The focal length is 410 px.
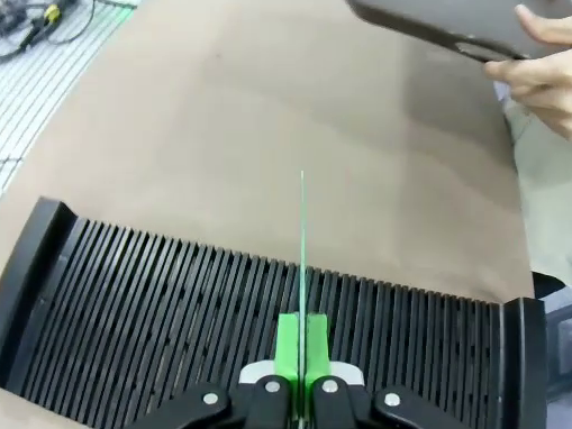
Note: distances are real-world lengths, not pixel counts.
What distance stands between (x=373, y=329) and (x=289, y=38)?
1.429ft

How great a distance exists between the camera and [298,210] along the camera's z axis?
400 mm

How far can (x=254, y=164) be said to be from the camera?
0.428 meters

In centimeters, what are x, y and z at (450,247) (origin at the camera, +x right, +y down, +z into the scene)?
(16.8, 3.3, 39.0)

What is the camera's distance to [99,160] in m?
0.420

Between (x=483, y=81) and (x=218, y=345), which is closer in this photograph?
(x=218, y=345)

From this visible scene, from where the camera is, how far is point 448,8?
0.343 meters

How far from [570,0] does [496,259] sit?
0.346 metres

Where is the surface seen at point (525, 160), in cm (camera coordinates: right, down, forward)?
(30.8, -7.3, 45.4)

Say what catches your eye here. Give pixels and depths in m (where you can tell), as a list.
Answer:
- black rack [162,322]: 0.308 m
- PCB [302,243]

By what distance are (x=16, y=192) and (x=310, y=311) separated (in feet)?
1.150

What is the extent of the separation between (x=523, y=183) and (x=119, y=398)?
505mm

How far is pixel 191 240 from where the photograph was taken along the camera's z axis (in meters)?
0.374

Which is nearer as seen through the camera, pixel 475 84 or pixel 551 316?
pixel 475 84

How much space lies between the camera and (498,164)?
0.462 metres

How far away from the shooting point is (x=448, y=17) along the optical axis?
333 mm

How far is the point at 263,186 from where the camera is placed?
0.413 m

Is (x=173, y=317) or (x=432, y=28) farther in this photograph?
(x=173, y=317)
